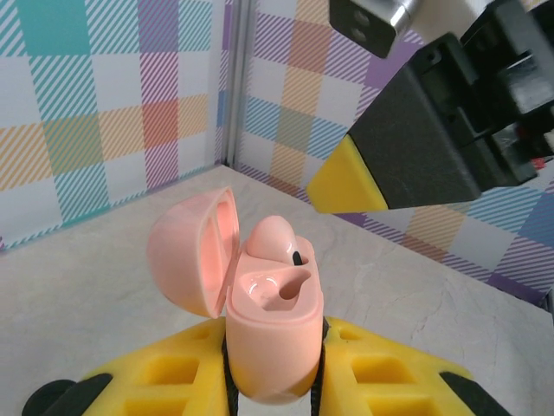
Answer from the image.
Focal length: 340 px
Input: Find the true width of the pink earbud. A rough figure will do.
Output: 12mm
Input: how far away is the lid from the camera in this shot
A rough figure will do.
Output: 73mm
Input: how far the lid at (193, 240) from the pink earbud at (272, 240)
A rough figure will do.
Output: 23mm
